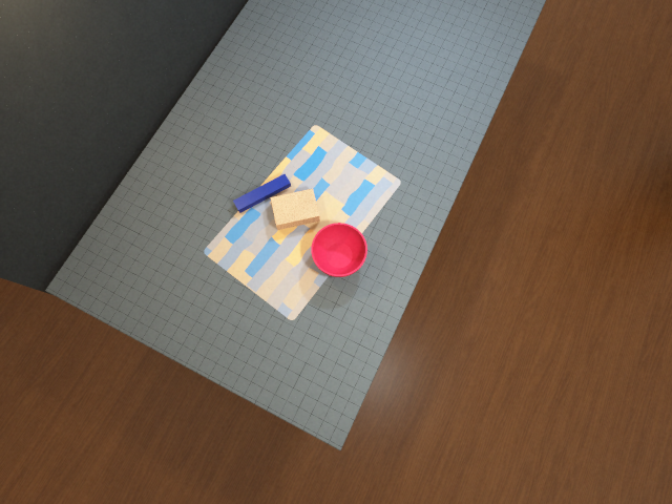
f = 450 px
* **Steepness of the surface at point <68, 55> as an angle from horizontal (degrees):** 90 deg
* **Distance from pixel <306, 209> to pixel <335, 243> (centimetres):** 11.6 cm
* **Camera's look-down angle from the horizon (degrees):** 73 deg
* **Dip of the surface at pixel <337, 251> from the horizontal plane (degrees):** 0 deg
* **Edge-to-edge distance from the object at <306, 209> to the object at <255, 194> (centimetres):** 1.8 cm
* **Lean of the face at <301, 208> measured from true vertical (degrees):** 90 deg
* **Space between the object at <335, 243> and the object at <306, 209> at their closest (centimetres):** 4.2 cm
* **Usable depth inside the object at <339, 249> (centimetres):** 5.5 cm
